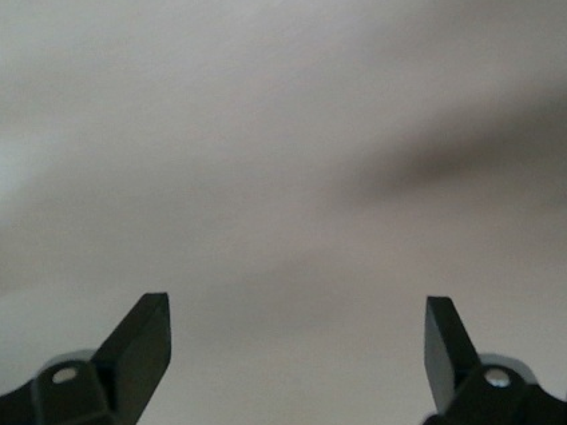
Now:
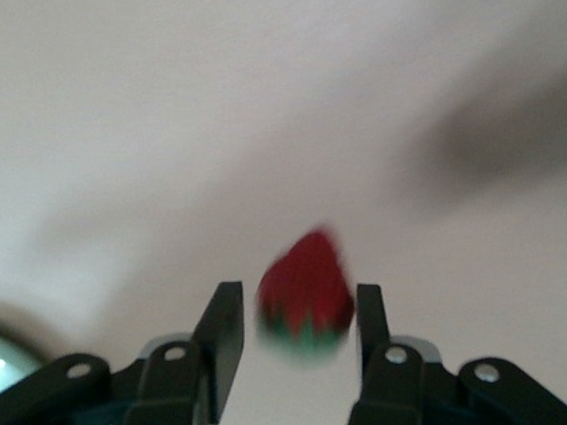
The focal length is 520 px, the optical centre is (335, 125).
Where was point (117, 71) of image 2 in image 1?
[8, 204]
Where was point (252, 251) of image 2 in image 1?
hidden
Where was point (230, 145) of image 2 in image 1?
[94, 289]
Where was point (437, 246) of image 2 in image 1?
[239, 405]
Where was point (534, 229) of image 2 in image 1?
[310, 411]
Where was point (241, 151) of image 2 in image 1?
[101, 296]
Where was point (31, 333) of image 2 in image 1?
out of view
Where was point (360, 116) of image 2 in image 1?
[203, 303]
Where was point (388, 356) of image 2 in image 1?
on the gripper
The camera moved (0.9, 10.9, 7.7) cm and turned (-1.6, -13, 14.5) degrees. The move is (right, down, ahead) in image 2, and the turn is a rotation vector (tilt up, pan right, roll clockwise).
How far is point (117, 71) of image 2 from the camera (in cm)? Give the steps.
Match in image 1: (8, 204)
Lens distortion: small
With the camera's turn undone = (8, 204) rotated by (1.6, 13, -14.5) degrees = (179, 239)
Shift in y = 239 - 71 = 168 px
Pixels from centre = 239 - 125 = 114 px
Depth = (focal length * move down - pixels from centre * move ahead) / shift = (520 * 10.9 - 114 * 7.7) / 168 = (5668 - 877.8) / 168 = 4790.2 / 168 = 28.5 cm
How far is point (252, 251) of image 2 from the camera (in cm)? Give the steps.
Match in image 1: hidden, so can't triangulate
Estimated depth ≈ 29.8 cm
